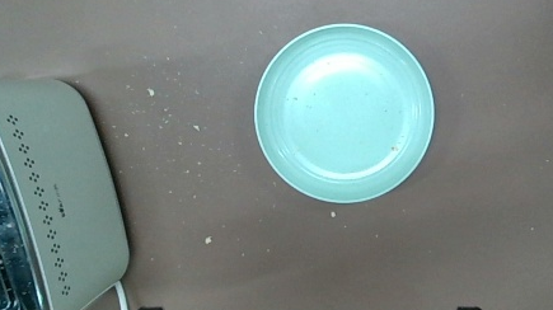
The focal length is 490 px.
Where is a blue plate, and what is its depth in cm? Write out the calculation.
Position in the image: (343, 103)
Edge pixels: (254, 113), (434, 113)
Size in pixels = 434 - 254 = 180 px
Actual size ~ 19.8 cm
Depth = focal length * actual size / size in pixels = 490 * 19.8 / 180 = 53.9 cm
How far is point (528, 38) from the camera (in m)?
0.557
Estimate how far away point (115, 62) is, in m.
0.554
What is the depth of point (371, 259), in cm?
58.2
